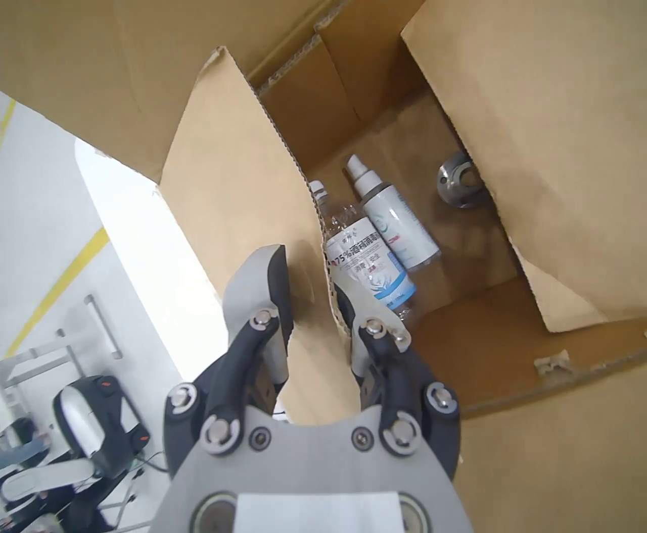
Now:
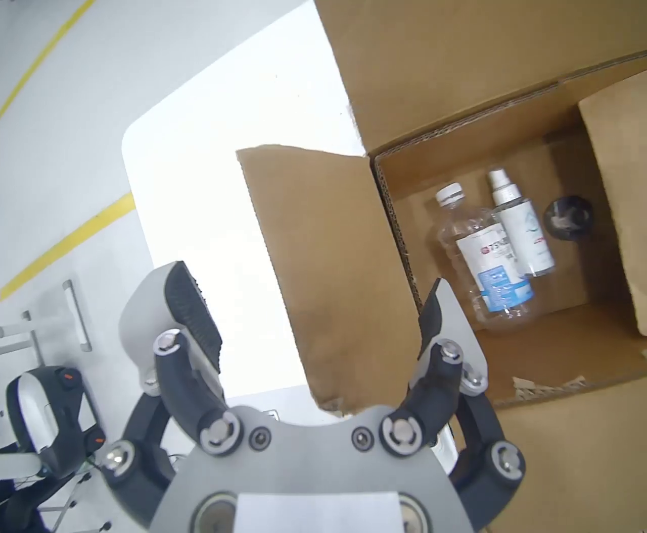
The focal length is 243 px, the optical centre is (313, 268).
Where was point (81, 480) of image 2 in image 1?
[135, 475]
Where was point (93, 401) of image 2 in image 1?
[132, 403]
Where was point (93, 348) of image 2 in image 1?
[123, 355]
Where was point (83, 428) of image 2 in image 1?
[127, 429]
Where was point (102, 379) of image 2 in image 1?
[137, 382]
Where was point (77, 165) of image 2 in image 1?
[72, 183]
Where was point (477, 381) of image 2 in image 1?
on the gripper
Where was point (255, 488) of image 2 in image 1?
on the gripper
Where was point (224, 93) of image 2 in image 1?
hidden
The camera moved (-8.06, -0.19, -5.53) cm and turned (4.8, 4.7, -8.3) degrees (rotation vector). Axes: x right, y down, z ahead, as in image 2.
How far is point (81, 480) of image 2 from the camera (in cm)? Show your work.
Same point in image 1: (135, 475)
Lens distortion: too large to triangulate
Estimated depth ≈ 158.1 cm
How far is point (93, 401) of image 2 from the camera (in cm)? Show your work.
Same point in image 1: (132, 403)
Lens distortion: too large to triangulate
Estimated depth ≈ 154.5 cm
